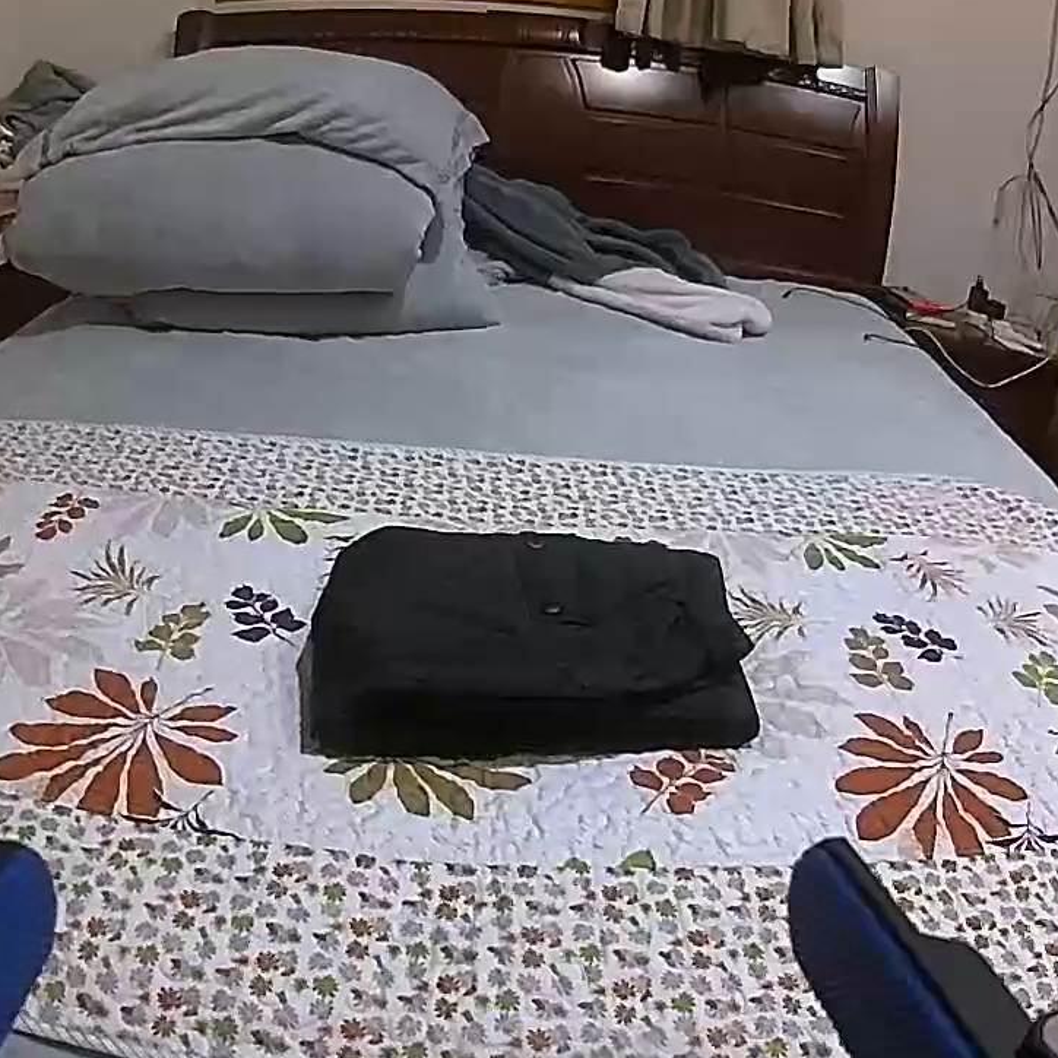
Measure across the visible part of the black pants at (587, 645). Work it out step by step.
Real size ~ 34.5 cm
Opposite edges: (306, 642), (750, 647)
Size in the image = sqrt((750 - 306)**2 + (647 - 642)**2) = 444 px
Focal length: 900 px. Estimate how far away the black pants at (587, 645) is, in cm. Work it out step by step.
Distance = focal length * real size / size in the image = 900 * 34.5 / 444 = 69.9 cm
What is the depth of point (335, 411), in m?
1.144
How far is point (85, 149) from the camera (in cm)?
124.2
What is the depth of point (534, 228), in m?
1.596
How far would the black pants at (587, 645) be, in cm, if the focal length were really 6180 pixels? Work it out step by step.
Distance = focal length * real size / size in the image = 6180 * 34.5 / 444 = 480.2 cm
